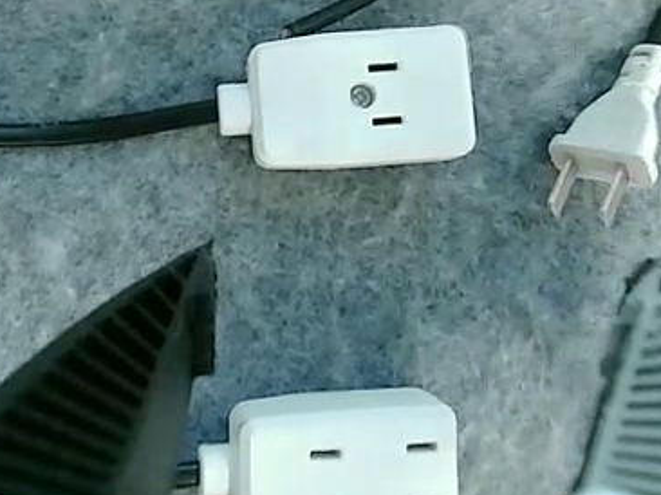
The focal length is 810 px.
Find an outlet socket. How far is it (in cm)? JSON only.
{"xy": [344, 466], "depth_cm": 17.3}
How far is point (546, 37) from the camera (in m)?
0.224
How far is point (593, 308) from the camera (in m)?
0.204
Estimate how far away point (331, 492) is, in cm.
17.2
